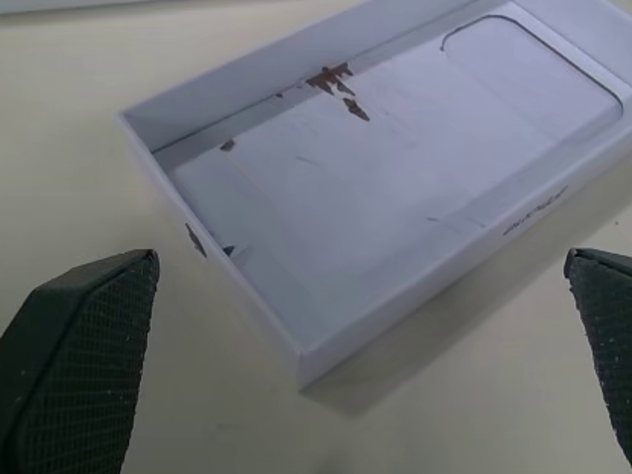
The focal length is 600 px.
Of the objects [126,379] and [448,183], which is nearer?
[126,379]

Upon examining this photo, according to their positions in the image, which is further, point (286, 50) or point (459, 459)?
point (286, 50)

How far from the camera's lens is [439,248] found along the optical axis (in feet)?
0.671

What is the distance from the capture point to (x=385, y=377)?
6.86 inches

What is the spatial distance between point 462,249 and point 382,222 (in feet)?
0.129

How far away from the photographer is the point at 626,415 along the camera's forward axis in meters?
0.086

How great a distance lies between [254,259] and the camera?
7.64 inches

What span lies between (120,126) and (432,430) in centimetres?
13.6

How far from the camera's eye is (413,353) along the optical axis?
0.179 meters

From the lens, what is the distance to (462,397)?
0.172 meters

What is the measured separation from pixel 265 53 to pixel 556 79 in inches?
5.10

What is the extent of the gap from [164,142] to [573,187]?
0.147m

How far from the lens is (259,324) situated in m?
0.175

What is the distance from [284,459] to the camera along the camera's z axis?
15.8 centimetres

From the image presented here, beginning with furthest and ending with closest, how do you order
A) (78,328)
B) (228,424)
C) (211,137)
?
(211,137) > (228,424) > (78,328)

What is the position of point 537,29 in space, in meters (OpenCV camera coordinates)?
(0.102, -0.096, 0.275)

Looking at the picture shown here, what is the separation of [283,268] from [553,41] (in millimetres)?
174

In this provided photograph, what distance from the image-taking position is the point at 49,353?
65mm

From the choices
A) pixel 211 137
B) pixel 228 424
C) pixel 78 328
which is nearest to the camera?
pixel 78 328

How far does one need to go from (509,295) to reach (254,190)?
92 mm

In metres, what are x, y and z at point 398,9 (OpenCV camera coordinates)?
(0.035, -0.095, 0.250)

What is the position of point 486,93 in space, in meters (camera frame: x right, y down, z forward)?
(0.072, -0.060, 0.251)

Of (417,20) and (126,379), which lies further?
(417,20)
